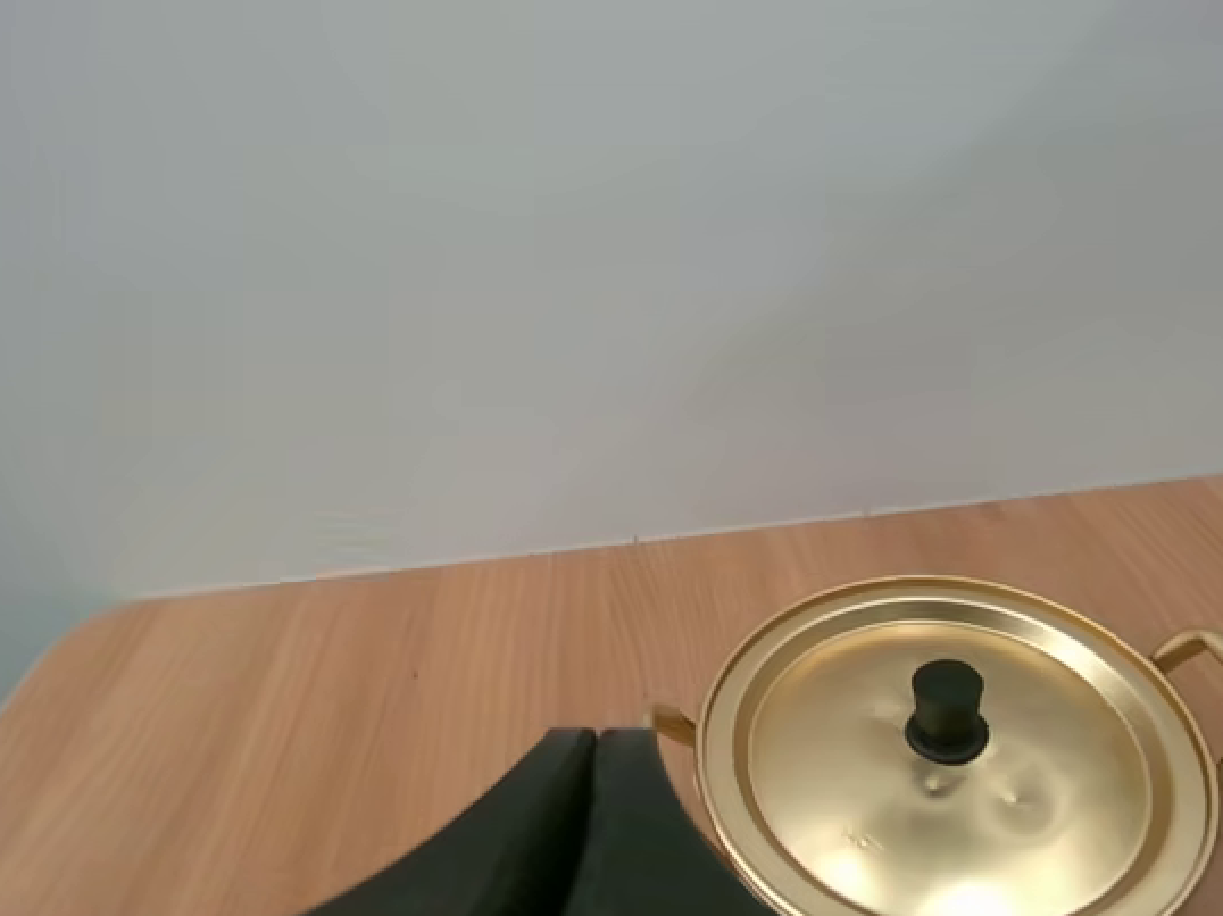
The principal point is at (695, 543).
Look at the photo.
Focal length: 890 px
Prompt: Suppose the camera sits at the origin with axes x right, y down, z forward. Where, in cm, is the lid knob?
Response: [8.1, 6.0, 28.7]

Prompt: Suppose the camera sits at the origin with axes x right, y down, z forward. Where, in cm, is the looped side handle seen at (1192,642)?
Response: [17.5, 3.5, 31.0]

